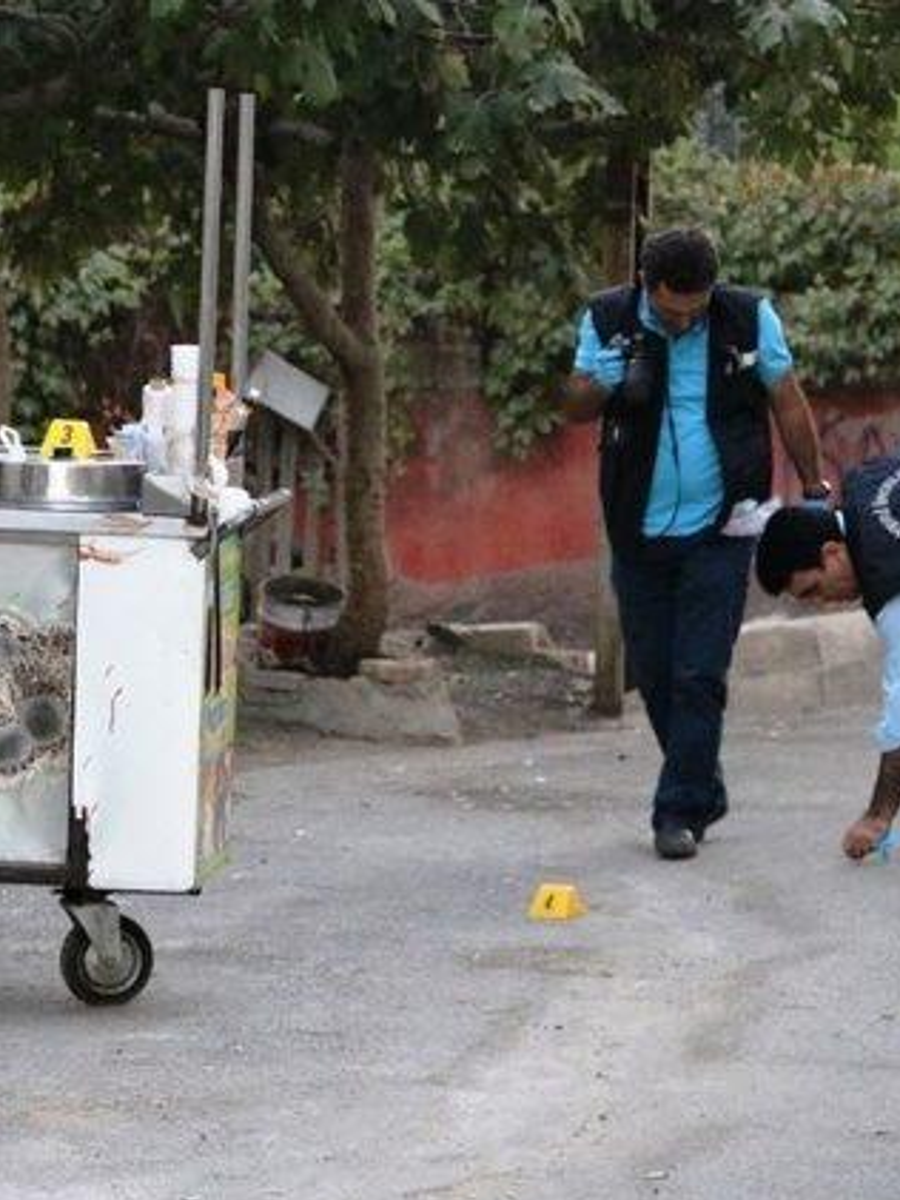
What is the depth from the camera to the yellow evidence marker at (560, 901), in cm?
1594.7
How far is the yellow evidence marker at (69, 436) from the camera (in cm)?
1351.4
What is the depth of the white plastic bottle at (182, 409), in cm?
1367.3
